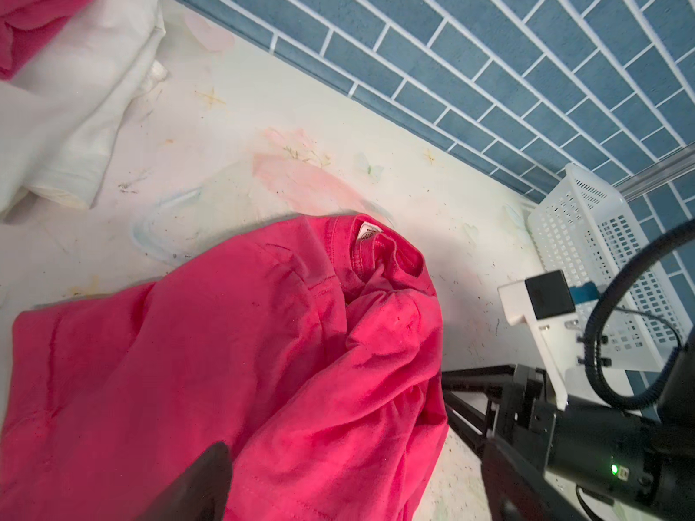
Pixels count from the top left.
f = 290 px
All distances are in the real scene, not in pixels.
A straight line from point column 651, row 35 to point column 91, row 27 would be 65 cm long.
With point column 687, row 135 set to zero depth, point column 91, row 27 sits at -32 cm.
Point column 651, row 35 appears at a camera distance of 42 cm.
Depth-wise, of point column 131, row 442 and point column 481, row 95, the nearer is point column 131, row 442.
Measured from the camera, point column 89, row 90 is 23 cm away.
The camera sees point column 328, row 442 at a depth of 19 cm.
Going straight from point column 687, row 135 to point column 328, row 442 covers 83 cm.
